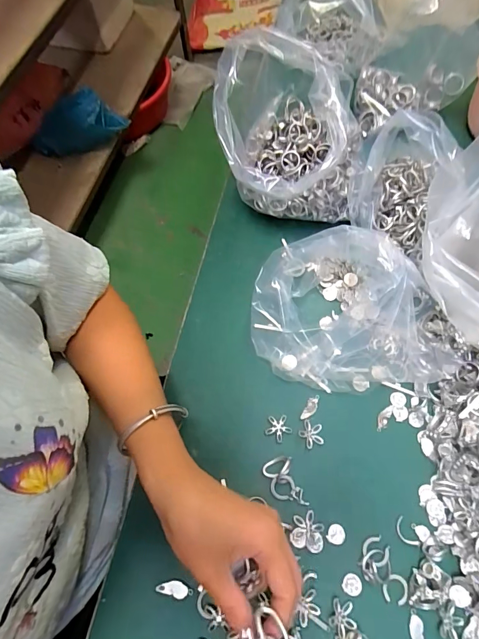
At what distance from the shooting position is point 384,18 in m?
0.573

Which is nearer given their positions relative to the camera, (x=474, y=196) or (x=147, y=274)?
(x=474, y=196)

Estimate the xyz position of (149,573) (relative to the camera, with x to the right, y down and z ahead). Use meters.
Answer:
(-0.076, 0.213, 0.329)

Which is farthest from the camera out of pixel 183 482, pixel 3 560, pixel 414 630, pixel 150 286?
pixel 150 286

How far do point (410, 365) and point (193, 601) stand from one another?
0.285 metres

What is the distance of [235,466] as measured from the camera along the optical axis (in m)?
0.362

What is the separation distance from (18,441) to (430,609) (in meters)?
0.338

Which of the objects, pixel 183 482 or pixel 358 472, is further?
pixel 358 472

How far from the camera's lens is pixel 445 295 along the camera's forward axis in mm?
338

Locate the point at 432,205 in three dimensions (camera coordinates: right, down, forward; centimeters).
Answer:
(20.3, -12.0, 39.4)

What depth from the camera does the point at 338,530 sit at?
1.110 ft

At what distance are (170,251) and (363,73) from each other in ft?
2.983

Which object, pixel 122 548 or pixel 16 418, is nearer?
pixel 16 418

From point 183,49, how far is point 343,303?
163.7cm

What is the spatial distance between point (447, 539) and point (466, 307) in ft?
0.660

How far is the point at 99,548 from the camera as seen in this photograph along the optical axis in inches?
15.64

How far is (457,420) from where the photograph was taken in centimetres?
34.7

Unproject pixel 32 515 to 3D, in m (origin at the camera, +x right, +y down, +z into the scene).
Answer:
(-0.114, 0.108, 0.216)

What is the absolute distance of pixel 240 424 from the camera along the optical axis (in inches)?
14.79

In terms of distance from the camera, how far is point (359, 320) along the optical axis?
0.403 meters

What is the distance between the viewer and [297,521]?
0.341 meters

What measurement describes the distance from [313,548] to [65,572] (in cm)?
19.8

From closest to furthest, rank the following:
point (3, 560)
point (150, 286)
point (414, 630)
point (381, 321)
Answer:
1. point (3, 560)
2. point (414, 630)
3. point (381, 321)
4. point (150, 286)
